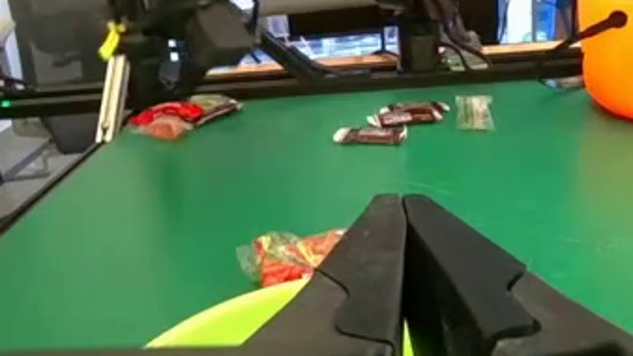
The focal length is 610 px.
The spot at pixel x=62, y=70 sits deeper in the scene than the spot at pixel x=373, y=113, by 238.4 centimetres.
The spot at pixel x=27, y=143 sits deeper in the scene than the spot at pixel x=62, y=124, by 205.7 centimetres.
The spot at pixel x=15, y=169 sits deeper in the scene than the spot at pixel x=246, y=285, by 236.4 centimetres.
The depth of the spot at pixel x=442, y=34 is 73.7 centimetres.
